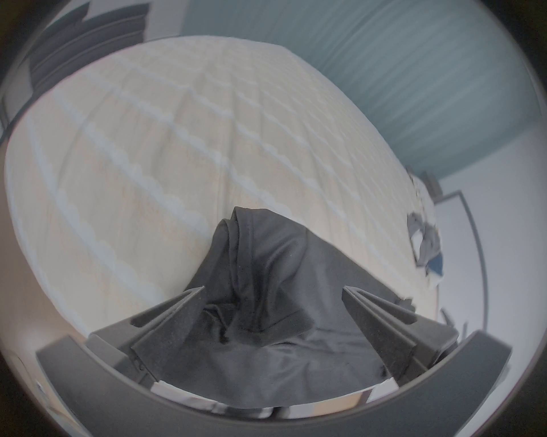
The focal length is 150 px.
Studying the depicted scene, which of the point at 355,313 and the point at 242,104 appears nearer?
the point at 355,313

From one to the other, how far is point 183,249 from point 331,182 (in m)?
0.258

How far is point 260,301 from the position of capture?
12.6 cm

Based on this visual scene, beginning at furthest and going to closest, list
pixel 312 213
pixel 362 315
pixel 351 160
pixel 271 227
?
1. pixel 351 160
2. pixel 312 213
3. pixel 271 227
4. pixel 362 315

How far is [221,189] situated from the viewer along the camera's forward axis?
154 millimetres

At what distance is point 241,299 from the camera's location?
0.397ft

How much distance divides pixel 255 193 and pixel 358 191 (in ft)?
0.860

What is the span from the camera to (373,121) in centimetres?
104.3

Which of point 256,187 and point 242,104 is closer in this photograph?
point 256,187

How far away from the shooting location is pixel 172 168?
133 mm

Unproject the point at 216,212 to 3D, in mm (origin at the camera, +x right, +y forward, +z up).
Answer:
(-56, 145, 6)

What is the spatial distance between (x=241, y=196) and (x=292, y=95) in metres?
0.351

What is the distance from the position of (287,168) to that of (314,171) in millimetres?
59

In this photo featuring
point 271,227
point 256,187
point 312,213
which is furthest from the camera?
point 312,213

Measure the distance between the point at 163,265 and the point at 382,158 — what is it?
2.816 ft

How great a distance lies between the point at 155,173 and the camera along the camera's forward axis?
0.401ft

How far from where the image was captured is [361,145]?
454 mm

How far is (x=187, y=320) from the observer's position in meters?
0.066

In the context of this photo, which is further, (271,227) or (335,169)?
(335,169)

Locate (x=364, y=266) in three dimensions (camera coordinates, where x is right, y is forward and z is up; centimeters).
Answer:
(17.4, 24.4, -9.0)

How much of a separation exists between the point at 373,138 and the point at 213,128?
843 mm

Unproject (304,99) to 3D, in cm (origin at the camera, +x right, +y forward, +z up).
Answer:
(9.1, 34.8, 34.3)

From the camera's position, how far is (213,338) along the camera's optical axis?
97 mm
